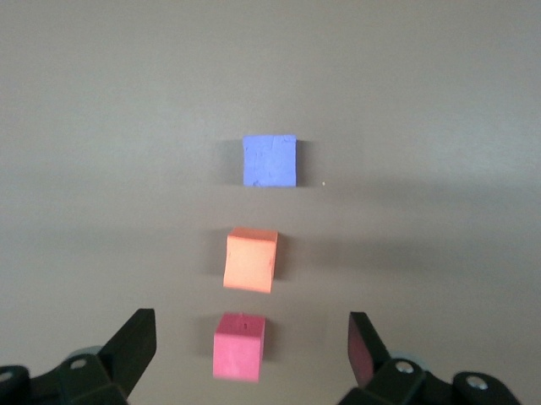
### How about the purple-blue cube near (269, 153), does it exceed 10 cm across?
no

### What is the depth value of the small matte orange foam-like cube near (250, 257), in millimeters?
394 mm

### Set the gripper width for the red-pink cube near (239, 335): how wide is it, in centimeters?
6.1 cm

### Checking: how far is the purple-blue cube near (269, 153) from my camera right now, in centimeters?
37.7 cm

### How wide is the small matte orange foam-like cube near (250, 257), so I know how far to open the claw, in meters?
0.057 m

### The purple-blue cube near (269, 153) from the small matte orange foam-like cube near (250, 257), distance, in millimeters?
125 mm

